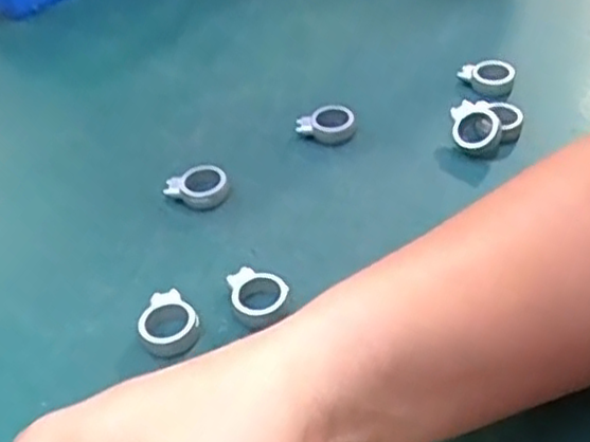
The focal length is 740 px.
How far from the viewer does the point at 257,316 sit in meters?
0.33

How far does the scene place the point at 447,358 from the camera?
21.5 centimetres

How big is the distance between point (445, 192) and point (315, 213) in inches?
2.77

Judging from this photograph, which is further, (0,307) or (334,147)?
(334,147)

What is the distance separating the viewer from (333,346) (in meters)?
0.20

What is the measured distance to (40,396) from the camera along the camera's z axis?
32.2cm

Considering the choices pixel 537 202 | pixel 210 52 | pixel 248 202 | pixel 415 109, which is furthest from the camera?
pixel 210 52

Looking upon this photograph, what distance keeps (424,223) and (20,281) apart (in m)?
0.20

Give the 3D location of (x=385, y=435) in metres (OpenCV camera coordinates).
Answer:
(0.026, 0.062, 0.213)

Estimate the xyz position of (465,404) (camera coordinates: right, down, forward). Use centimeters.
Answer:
(5.3, 5.7, 22.8)

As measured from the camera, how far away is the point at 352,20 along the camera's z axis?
522 mm

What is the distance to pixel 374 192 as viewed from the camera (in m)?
0.40

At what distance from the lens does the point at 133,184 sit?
1.373 feet

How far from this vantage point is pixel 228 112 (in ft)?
1.50

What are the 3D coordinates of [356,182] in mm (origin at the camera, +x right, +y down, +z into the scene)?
(34, -21, 405)

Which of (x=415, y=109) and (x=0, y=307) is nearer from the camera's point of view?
(x=0, y=307)

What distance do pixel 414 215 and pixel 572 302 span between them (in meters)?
0.15

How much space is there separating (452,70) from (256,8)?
0.16 meters

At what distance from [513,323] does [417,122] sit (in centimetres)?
22.3

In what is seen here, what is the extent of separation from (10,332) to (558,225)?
249 millimetres

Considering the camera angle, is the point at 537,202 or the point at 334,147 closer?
the point at 537,202

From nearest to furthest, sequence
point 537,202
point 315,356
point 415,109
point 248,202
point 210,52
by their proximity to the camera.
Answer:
point 315,356 → point 537,202 → point 248,202 → point 415,109 → point 210,52

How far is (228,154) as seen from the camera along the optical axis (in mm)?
426
